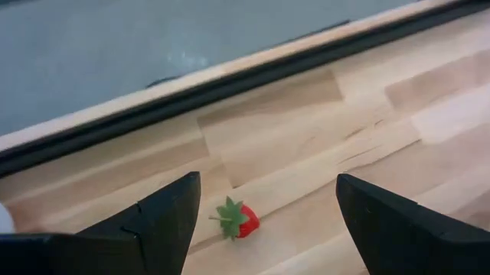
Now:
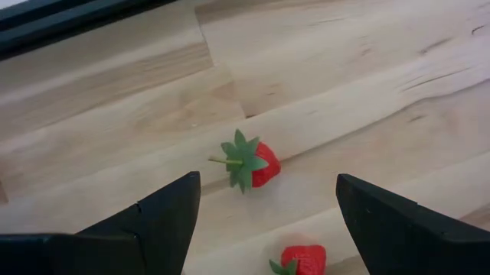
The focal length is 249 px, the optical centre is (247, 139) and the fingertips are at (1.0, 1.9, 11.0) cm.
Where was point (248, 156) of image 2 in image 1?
[236, 214]
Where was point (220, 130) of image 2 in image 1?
[215, 197]
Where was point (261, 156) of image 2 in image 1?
[245, 213]
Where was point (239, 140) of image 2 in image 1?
[229, 203]
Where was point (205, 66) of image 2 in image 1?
[203, 154]
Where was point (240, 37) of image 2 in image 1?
[227, 134]
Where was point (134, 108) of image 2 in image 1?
[152, 185]
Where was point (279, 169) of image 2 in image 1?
[259, 224]
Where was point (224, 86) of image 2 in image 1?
[217, 167]
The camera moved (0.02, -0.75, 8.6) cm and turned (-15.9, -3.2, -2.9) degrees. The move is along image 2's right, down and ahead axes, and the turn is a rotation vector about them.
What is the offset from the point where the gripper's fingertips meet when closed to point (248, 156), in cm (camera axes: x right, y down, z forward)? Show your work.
In image 1: (236, 214)
Lens distortion: small, but the point shifts too little to triangulate reliably
Depth ≈ 16.8 cm
Right of the camera = (x − centre x) × depth / focal length = (248 − 247) × 16.8 / 249 = 0.1 cm
Down from the camera = (y − centre y) × depth / focal length = (156 − 139) × 16.8 / 249 = 1.1 cm
From the fingertips = (right, down, depth) − fingertips = (0.1, 1.1, 16.8) − (1.0, 1.9, 11.0) = (-0.9, -0.8, 5.8) cm
Would closing now pinch that exact spot? no
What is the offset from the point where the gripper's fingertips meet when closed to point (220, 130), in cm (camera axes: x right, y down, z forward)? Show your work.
In image 1: (215, 197)
Lens distortion: small
Without the rotation = (215, 197) rotated by (15.9, 3.2, 2.9) degrees = (229, 125)
Disparity in x = 229 − 220 = 9 px, too small to triangulate
Depth ≈ 19.2 cm
Right of the camera = (x − centre x) × depth / focal length = (220 − 247) × 19.2 / 249 = -2.1 cm
Down from the camera = (y − centre y) × depth / focal length = (130 − 139) × 19.2 / 249 = -0.7 cm
From the fingertips = (right, down, depth) − fingertips = (-2.1, -0.7, 19.2) − (1.0, 1.9, 11.0) = (-3.1, -2.6, 8.2) cm
Would closing now pinch that exact spot? no
